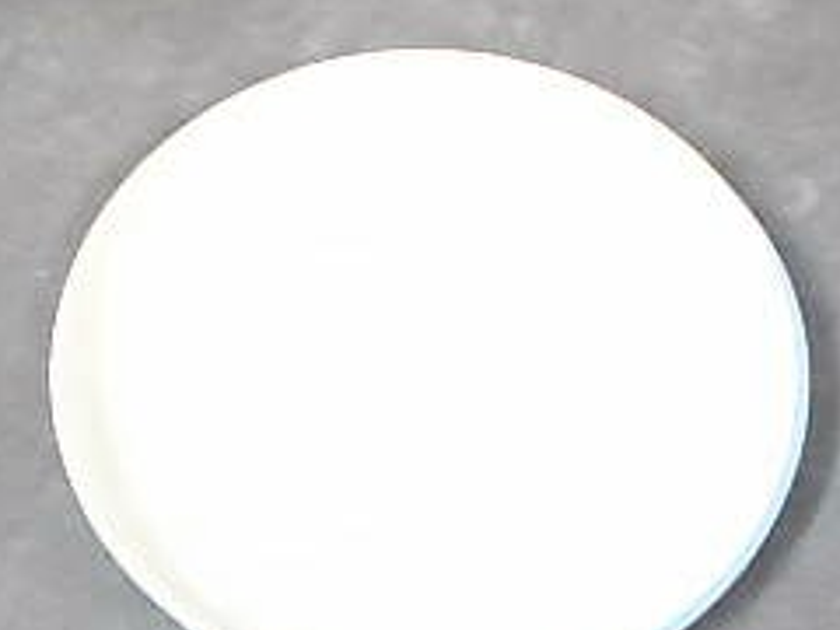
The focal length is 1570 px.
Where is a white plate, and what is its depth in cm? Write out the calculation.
Location: (425, 355)
Edges: (184, 624), (674, 134)
Size in the image = √((674 − 184)² + (624 − 134)²) = 693 px
True size ≈ 20.2 cm
Depth = focal length × true size ÷ size in the image = 1570 × 20.2 ÷ 693 = 45.8 cm
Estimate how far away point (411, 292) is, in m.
0.471
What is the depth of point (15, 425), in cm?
47.4
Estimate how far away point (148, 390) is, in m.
0.464
